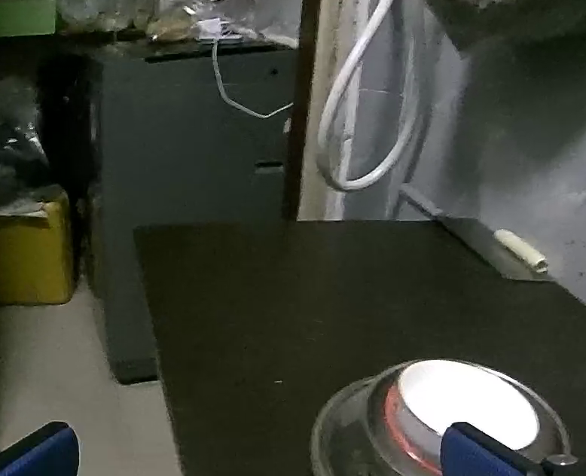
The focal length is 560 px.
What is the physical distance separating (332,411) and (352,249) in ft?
1.069

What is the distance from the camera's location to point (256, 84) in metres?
1.260

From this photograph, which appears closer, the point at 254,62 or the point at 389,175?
the point at 389,175

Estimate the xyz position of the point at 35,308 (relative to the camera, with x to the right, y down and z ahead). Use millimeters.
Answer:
(-854, 224, 1724)

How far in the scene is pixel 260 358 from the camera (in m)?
0.434

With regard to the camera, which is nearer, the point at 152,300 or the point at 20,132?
the point at 152,300

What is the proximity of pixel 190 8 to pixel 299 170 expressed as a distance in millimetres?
641

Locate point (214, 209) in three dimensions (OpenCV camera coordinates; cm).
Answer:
(-18.7, -6.8, 133.3)

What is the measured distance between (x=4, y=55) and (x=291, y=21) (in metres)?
1.069

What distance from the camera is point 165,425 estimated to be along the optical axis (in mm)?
1346

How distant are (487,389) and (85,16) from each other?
187.3 centimetres

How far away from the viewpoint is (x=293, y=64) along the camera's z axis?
1.289 metres

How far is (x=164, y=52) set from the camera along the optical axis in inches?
47.56

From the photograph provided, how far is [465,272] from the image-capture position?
62.9 cm

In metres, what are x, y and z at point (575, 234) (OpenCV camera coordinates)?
(0.336, -0.010, 0.612)

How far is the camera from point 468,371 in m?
0.324

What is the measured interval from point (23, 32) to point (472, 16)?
5.358 ft

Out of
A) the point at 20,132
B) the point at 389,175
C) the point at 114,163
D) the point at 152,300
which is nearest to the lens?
the point at 152,300

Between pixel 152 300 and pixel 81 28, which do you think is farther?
pixel 81 28

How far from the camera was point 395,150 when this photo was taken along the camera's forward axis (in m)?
0.901

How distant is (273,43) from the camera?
4.236 ft

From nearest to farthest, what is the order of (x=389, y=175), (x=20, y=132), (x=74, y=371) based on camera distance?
1. (x=389, y=175)
2. (x=74, y=371)
3. (x=20, y=132)

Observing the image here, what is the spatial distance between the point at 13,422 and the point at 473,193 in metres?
1.200
